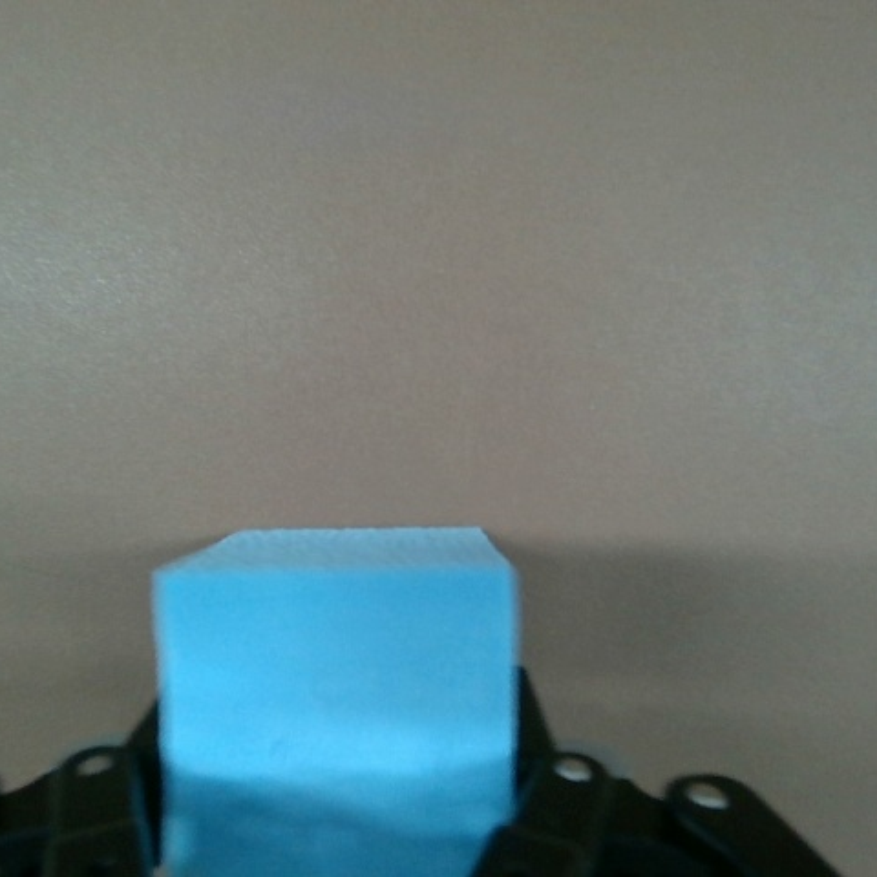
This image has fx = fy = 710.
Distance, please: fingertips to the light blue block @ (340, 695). 48 mm.
